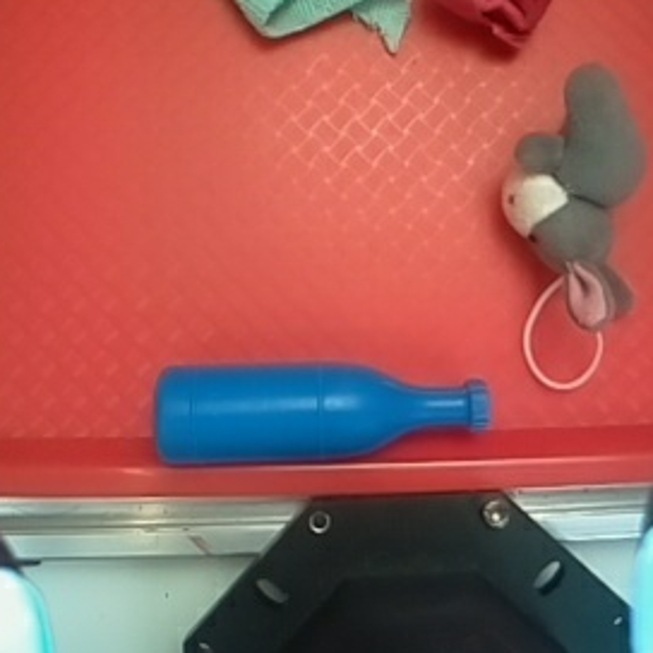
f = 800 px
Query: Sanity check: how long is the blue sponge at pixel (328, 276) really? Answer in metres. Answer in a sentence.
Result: I can't see the blue sponge here.
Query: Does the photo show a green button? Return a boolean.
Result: false
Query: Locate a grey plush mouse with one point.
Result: (579, 183)
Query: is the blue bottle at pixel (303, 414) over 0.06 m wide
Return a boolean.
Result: false
